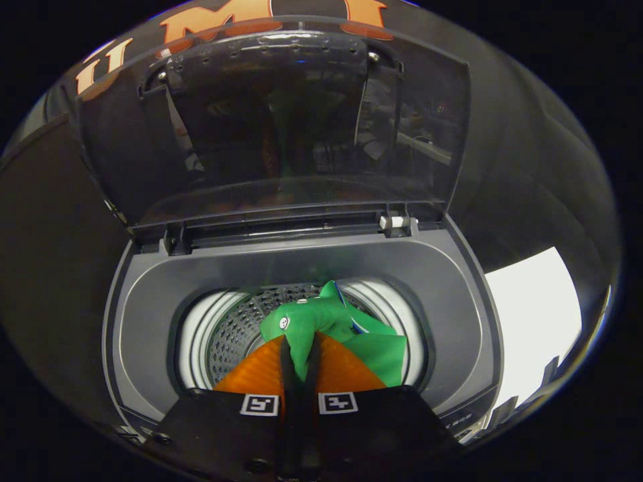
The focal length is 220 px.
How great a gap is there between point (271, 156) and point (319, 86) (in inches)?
3.17

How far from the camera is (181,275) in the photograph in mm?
200

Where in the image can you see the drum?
(231, 335)

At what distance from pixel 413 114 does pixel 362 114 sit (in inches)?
1.99

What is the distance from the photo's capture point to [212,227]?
20.5 centimetres

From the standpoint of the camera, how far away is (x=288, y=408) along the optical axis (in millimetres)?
60

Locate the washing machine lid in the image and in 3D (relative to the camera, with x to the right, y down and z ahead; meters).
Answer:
[274, 127], at (-0.034, -0.104, 0.150)

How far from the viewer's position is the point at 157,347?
0.159 metres

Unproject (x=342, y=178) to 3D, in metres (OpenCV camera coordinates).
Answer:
(0.020, -0.066, 0.195)

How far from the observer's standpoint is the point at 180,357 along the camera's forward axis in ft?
0.584

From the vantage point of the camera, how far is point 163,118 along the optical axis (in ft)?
0.380

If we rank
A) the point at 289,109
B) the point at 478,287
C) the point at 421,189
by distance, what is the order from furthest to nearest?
the point at 421,189
the point at 478,287
the point at 289,109

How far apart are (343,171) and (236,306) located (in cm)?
20.9

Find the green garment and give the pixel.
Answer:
[328, 328]

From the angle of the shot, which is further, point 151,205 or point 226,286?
point 226,286

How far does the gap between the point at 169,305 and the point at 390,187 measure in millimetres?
282

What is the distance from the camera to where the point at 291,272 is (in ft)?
0.744

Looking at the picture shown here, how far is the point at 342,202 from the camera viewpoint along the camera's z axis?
0.697 ft

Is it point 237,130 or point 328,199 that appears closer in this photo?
point 237,130

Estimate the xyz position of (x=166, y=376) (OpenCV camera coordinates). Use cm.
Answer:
(-16.2, 16.7, 14.5)
